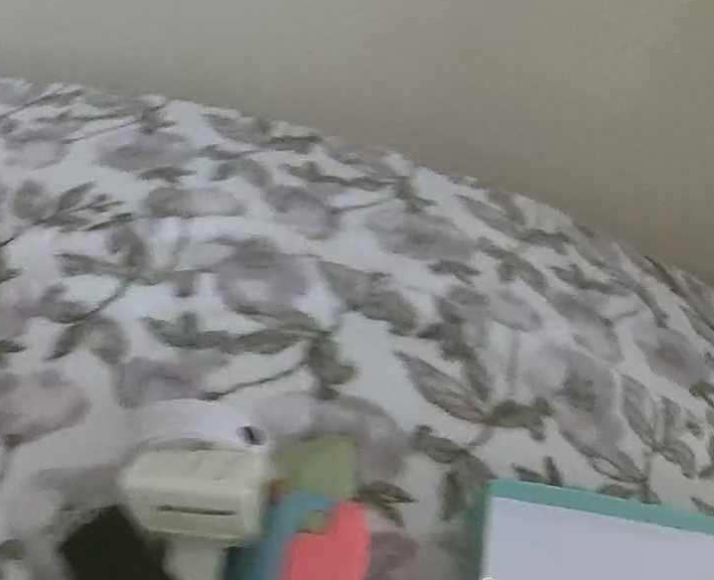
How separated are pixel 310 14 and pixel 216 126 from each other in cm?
12.3

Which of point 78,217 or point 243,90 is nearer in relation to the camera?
point 78,217

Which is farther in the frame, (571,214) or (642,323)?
(571,214)

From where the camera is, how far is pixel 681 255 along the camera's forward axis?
0.535 m

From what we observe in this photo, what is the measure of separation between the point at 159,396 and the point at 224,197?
0.171 m

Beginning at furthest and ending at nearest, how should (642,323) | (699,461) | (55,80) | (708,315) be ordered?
(55,80)
(708,315)
(642,323)
(699,461)

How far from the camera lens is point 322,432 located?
0.291 meters

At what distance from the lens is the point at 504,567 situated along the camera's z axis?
0.261 metres

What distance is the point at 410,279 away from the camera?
15.27 inches

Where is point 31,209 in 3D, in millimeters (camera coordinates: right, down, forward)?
(-209, -61, 361)

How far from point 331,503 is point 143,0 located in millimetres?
444

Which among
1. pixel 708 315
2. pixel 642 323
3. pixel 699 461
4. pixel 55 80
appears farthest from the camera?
pixel 55 80

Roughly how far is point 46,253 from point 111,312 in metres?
0.067

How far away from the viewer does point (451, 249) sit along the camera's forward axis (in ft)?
1.387

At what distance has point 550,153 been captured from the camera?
506mm

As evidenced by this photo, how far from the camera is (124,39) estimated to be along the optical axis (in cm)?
48.6

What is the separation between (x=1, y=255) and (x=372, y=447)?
0.245 m

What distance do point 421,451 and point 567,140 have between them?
0.327m

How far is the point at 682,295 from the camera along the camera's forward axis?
0.478 metres

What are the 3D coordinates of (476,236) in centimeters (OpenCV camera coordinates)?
(8.8, -4.0, 44.3)

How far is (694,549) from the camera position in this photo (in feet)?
0.971

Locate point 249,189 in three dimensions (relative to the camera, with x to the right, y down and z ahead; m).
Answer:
(-0.072, -0.071, 0.419)

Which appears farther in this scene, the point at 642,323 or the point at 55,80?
the point at 55,80
